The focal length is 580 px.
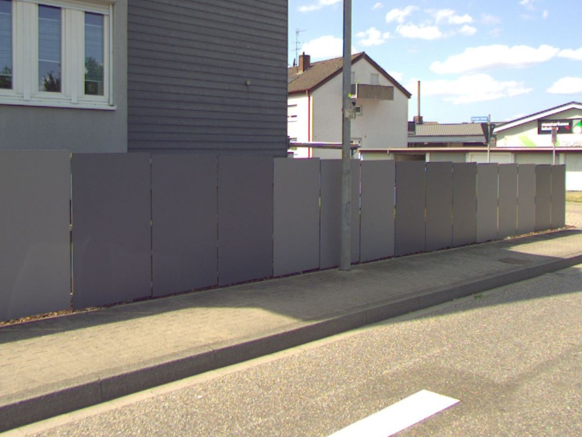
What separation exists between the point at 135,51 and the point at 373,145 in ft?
147

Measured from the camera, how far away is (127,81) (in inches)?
347

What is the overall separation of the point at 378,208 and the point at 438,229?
181 centimetres

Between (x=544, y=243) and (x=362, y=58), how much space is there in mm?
41815

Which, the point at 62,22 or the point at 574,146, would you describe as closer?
the point at 62,22

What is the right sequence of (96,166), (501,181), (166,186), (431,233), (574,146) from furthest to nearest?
(574,146) → (501,181) → (431,233) → (166,186) → (96,166)

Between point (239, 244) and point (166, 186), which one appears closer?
point (166, 186)

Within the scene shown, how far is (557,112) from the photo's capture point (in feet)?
167

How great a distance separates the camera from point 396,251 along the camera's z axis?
30.3 ft

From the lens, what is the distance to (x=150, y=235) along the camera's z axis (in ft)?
19.0

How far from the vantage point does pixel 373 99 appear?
5205cm

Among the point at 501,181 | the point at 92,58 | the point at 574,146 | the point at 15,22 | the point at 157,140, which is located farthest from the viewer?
the point at 574,146

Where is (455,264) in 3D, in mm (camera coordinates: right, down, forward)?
(2293, 611, 8842)

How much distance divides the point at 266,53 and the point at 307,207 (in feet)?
14.6

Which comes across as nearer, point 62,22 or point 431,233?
point 62,22

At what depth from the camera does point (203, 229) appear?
6334 millimetres

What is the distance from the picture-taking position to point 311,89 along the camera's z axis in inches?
1877

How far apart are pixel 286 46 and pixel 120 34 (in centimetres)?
460

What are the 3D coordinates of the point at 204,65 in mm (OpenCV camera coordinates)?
(-1503, -2552, 9893)

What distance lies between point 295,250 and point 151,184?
7.66 ft

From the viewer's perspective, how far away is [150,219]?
5.77m

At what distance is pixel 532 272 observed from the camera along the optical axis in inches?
356

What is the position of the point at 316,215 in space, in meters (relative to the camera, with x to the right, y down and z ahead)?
(0.31, -0.04, 7.76)
